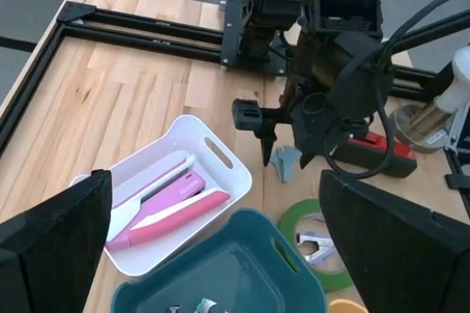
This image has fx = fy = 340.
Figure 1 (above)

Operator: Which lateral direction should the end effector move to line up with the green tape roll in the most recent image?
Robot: right
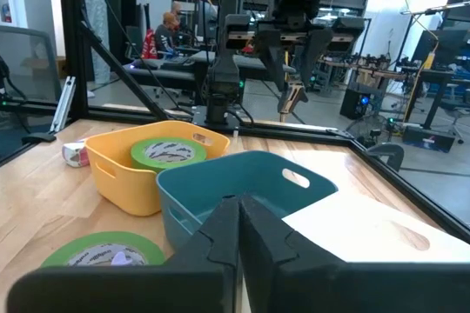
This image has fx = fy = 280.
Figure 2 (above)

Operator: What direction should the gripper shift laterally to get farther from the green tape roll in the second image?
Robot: right
